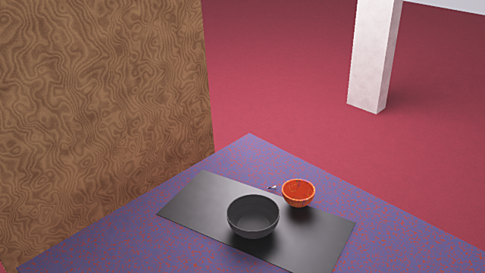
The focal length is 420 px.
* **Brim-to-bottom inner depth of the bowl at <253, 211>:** 0.045 metres
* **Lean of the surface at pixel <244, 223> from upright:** 90 degrees
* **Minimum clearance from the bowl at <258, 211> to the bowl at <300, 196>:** 0.036 metres
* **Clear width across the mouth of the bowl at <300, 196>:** 0.077 metres
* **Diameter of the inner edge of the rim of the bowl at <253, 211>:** 0.123 metres
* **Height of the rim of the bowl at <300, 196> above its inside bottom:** 0.040 metres
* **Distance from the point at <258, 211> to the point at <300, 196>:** 0.123 metres
